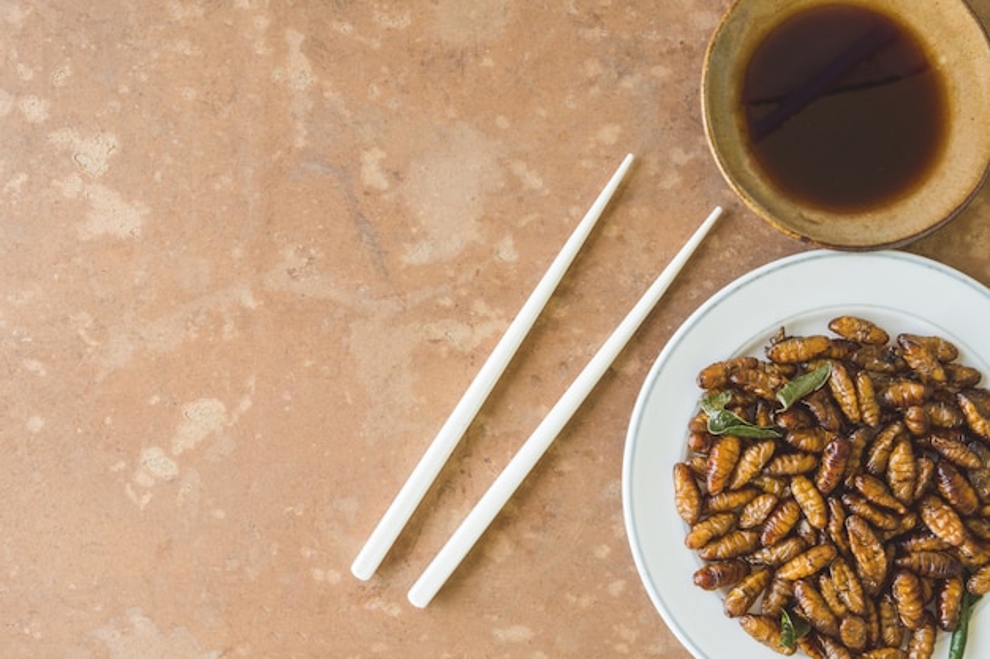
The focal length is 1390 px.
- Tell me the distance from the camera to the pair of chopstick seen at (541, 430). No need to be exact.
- About 0.64 m
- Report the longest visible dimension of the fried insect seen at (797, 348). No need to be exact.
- About 0.03 m
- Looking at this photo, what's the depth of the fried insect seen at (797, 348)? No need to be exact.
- About 0.61 m
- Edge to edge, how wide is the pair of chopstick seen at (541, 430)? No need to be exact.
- About 0.05 m
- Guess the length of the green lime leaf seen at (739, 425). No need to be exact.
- About 0.03 m
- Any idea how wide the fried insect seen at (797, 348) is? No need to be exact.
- About 0.01 m
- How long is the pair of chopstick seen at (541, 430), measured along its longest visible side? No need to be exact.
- About 0.24 m
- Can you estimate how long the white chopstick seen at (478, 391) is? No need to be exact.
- About 0.23 m
